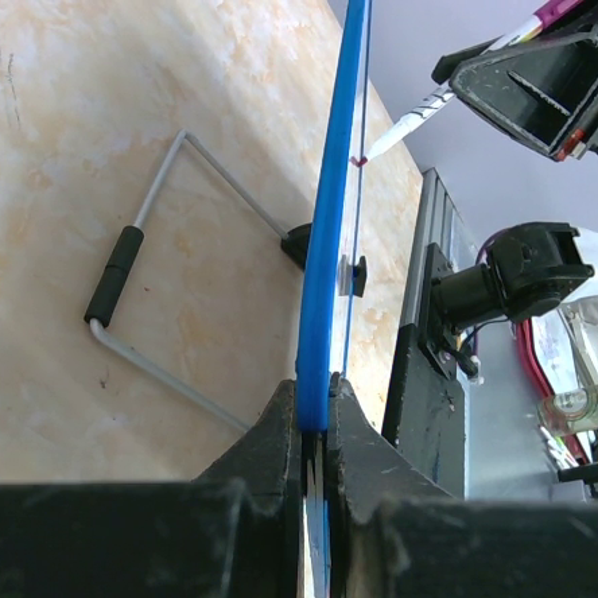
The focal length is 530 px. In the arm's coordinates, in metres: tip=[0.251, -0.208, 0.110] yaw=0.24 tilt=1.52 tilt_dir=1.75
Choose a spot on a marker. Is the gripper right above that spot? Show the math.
Marker: pixel (435, 100)
Where the gripper would land: (106, 468)
Error right in the picture: about 0.069 m
Error up in the picture: about 0.206 m
Picture right, in the arm's axes = (cos(yaw), sin(yaw)) = (cos(0.24), sin(0.24)) = (0.971, 0.238)
Picture up, in the arm's axes = (-sin(yaw), cos(yaw)) = (-0.238, 0.971)
Move = error right * picture right + error up * picture up = 0.069 * (0.971, 0.238) + 0.206 * (-0.238, 0.971) = (0.018, 0.216) m
New position = tip + move = (0.251, -0.208) + (0.018, 0.216) = (0.269, 0.008) m
Length of the move = sqrt(0.018^2 + 0.216^2) = 0.217 m
Lined up (within 0.02 m)? 0.217 >= 0.02, so no
